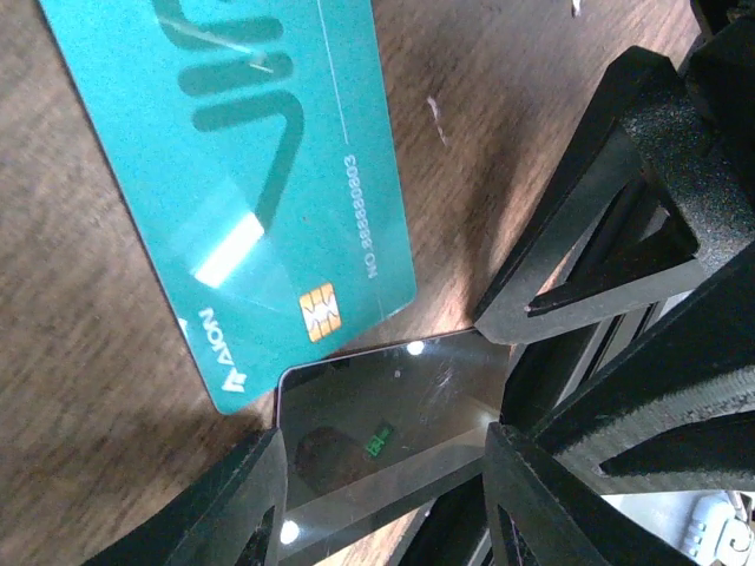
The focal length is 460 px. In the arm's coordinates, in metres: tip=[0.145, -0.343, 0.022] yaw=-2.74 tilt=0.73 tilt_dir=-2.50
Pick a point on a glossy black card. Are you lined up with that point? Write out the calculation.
Glossy black card: pixel (379, 412)
Spot straight below the gripper: (337, 422)
Offset right in the image ≈ 0.013 m
Offset up in the image ≈ -0.003 m
Image right, in the arm's axes = (cos(yaw), sin(yaw)) = (cos(-2.74), sin(-2.74)) = (-0.920, -0.391)
Image up, in the arm's axes = (-sin(yaw), cos(yaw)) = (0.391, -0.920)
Move = offset right · image right + offset up · image up = 0.013 · (-0.920, -0.391) + (-0.003) · (0.391, -0.920) = (-0.013, -0.002) m
Target = tip + move = (0.145, -0.343) + (-0.013, -0.002) = (0.132, -0.345) m
Length of the move = √((-0.013)² + (-0.002)²) = 0.013 m
Lined up (within 0.02 m)? 0.013 < 0.02, so yes
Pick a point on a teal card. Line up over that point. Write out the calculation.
Teal card: pixel (248, 166)
Spot straight below the gripper: (337, 422)
Offset right in the image ≈ -0.017 m
Offset up in the image ≈ 0.057 m
Image right, in the arm's axes = (cos(yaw), sin(yaw)) = (cos(-2.74), sin(-2.74)) = (-0.920, -0.391)
Image up, in the arm's axes = (-sin(yaw), cos(yaw)) = (0.391, -0.920)
Move = offset right · image right + offset up · image up = -0.017 · (-0.920, -0.391) + 0.057 · (0.391, -0.920) = (0.038, -0.046) m
Target = tip + move = (0.145, -0.343) + (0.038, -0.046) = (0.183, -0.389) m
Length of the move = √(0.038² + (-0.046)²) = 0.060 m
Lined up before the move (within 0.02 m)? 0.060 ≥ 0.02, so no
